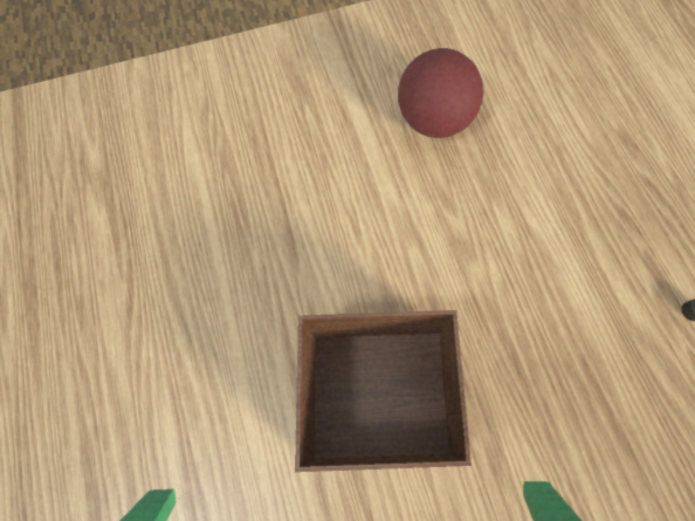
Which horizontal and vertical shift centers the end effector on the ball (m)? Answer: 0.05 right; 0.13 up
How far do the fingertips need to slide left or right to match up with the bin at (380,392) (m)? Answer: 0.01 right
How far is it from the fingertips to the point at (517,314) (m)? Digits only. Answer: 0.24
Does the point at (75,233) lie left or right of the jaws? Answer: left
Up or down, going by the wrist camera, to point the end effector at the point at (75,233)? Answer: up
How far forward must the end effector still travel before its fingertips draw even with the ball (m)? Digits only. Answer: 0.24
Measured only along the gripper's pointing direction, how far away from the fingertips is the point at (75,233) (m)? Digits only. Answer: 0.24
